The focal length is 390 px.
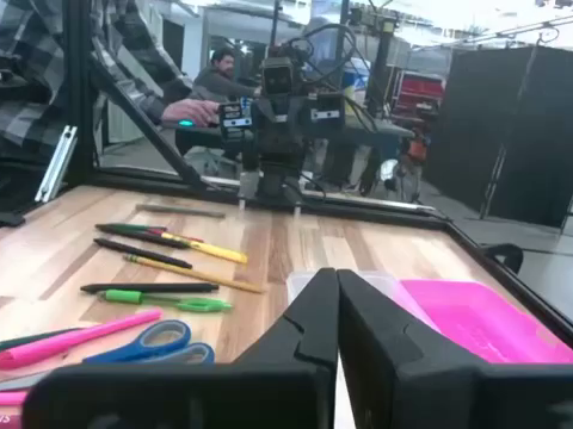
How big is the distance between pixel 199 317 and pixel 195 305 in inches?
0.59

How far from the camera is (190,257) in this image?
525mm

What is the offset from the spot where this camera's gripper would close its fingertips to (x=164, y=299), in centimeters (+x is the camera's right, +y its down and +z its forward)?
(-14.5, 7.2, 31.0)

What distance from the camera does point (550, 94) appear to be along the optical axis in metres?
3.219

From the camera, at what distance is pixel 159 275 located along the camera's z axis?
1.541 feet

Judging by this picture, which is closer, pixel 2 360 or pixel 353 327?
pixel 353 327

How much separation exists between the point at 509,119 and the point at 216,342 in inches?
144.91

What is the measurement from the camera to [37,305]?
15.13 inches

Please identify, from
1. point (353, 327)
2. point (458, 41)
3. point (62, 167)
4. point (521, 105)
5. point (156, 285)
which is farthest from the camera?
point (458, 41)

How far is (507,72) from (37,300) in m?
3.957

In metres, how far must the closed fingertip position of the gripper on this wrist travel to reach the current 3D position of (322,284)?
0.016

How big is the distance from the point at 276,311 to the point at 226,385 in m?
0.407

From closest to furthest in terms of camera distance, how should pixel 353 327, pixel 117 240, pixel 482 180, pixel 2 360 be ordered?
1. pixel 353 327
2. pixel 2 360
3. pixel 117 240
4. pixel 482 180

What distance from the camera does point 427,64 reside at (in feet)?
14.267

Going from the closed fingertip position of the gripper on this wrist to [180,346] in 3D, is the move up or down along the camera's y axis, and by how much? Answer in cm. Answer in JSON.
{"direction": "down", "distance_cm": 9.8}

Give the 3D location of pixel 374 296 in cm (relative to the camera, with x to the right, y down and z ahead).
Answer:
(1.9, 1.8, 8.5)

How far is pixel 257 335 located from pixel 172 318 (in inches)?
3.46

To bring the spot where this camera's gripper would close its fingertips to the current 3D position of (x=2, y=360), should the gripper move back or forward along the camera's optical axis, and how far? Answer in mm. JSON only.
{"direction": "forward", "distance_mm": 194}

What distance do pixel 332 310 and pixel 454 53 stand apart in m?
4.836

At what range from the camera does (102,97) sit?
72.4 cm

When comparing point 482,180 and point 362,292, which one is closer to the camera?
point 362,292

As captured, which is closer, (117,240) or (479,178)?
(117,240)

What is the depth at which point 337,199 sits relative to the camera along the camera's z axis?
82.0 centimetres

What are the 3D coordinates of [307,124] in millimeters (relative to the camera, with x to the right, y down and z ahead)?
(32, -135, 582)

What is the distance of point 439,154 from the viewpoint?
429.2 centimetres

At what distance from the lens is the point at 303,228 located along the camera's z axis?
69.5 cm

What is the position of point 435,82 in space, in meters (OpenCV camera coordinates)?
(1.703, -1.510, 4.386)
